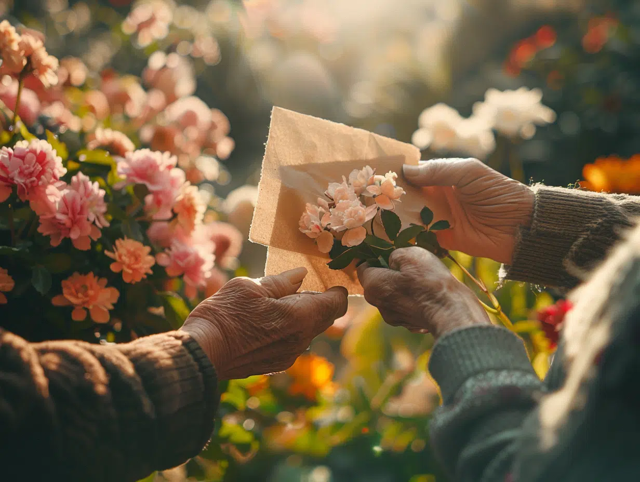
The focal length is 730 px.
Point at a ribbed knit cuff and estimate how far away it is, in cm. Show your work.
Position in the image: (176, 393)
Endpoints: (166, 333), (188, 458)
Size in pixels = sqrt((188 - 166)^2 + (458 - 333)^2) = 127 px
True size: about 11.8 cm
Distance from the camera = focal length * true size / size in pixels = 730 * 11.8 / 127 = 67.8 cm
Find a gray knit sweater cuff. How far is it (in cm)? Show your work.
Position in the image: (475, 356)
Endpoints: (429, 369), (522, 343)
Size in pixels = sqrt((522 - 429)^2 + (369 - 343)^2) = 97 px
True size: about 8.7 cm
Distance from the camera = focal length * true size / size in pixels = 730 * 8.7 / 97 = 65.5 cm
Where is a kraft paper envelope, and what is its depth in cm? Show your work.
Position in the image: (309, 179)
Endpoints: (268, 275), (352, 127)
Size in pixels = sqrt((352 - 268)^2 + (275 - 127)^2) = 170 px
True size: about 20.6 cm
Distance from the camera = focal length * true size / size in pixels = 730 * 20.6 / 170 = 88.5 cm
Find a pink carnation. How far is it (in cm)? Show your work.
Position in the image: (75, 214)
Endpoints: (54, 245), (95, 182)
Size in pixels = sqrt((95 - 54)^2 + (245 - 182)^2) = 75 px
True size: about 8.1 cm
Distance from the camera = focal length * true size / size in pixels = 730 * 8.1 / 75 = 78.8 cm
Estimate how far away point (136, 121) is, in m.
1.195
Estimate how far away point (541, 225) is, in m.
0.889
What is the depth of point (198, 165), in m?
1.186
